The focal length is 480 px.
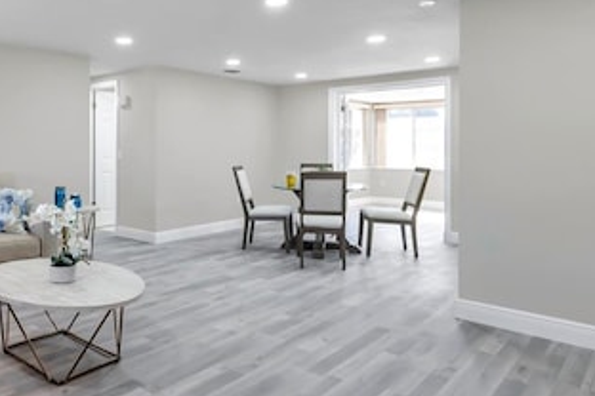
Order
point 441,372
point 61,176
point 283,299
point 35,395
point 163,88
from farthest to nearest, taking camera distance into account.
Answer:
point 163,88, point 61,176, point 283,299, point 441,372, point 35,395

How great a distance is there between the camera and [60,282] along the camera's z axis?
2494 millimetres

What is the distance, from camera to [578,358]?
3.50 meters

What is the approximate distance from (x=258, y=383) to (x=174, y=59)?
412 cm

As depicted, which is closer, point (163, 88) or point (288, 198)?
point (163, 88)

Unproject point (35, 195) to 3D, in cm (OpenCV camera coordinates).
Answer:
(-289, -2, 481)

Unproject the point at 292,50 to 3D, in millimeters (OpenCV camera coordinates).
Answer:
(-92, -1649, 5336)

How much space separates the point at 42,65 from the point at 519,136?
4468 mm

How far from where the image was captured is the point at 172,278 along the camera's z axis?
4.52m

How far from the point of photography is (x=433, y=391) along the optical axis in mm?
2860

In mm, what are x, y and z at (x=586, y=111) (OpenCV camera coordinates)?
(1742, -581, 3547)

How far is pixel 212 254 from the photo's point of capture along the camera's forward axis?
568 centimetres

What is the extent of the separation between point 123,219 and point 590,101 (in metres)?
5.25

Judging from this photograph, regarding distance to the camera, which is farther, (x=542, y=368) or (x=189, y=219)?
(x=189, y=219)

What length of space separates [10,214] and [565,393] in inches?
156

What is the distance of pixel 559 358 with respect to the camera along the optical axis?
11.4 feet

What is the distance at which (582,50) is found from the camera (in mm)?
3514

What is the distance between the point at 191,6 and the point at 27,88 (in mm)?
2359

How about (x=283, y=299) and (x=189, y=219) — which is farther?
(x=189, y=219)

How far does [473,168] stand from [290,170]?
4.69 m

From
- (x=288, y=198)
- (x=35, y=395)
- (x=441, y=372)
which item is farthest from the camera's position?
(x=288, y=198)

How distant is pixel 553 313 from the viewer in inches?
148

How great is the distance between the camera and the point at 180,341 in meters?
3.10
